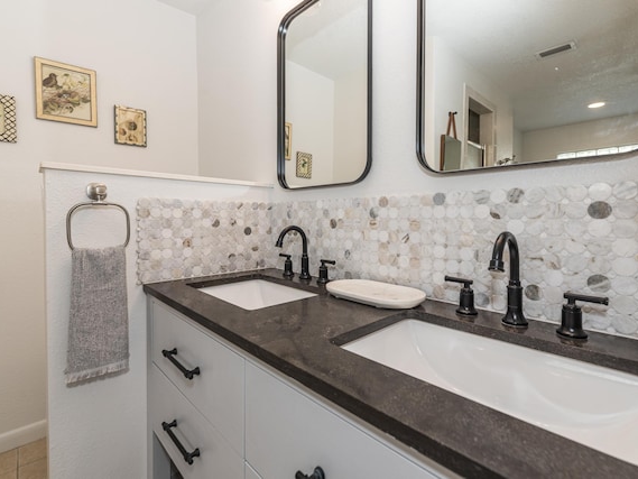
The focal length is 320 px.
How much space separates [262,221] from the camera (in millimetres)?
1479

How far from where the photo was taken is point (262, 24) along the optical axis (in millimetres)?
1539

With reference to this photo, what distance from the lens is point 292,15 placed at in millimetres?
1369

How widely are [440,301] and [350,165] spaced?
56cm

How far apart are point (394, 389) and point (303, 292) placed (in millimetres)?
698

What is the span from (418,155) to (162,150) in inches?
66.0

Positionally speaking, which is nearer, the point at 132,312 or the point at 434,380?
the point at 434,380

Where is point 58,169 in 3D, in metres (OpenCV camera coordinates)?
(-0.80, -0.21, 0.96)

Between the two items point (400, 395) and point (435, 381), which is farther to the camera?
point (435, 381)

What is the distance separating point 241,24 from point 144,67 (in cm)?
68

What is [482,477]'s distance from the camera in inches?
12.0

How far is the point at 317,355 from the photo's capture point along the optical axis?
0.55m

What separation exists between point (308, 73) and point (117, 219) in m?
0.95

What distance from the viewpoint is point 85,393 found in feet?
3.40

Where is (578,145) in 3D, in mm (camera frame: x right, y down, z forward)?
(556, -203, 697)

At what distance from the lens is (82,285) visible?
0.96 m

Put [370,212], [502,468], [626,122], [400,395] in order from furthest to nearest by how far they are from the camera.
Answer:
1. [370,212]
2. [626,122]
3. [400,395]
4. [502,468]

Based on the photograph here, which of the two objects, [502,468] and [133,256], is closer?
[502,468]

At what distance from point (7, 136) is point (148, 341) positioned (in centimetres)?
123

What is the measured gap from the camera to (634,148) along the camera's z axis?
0.63 m

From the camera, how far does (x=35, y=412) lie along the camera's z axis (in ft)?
5.14

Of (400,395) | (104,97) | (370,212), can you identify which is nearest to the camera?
(400,395)

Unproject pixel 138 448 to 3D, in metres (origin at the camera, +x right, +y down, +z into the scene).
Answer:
(-0.67, 0.77, 1.16)
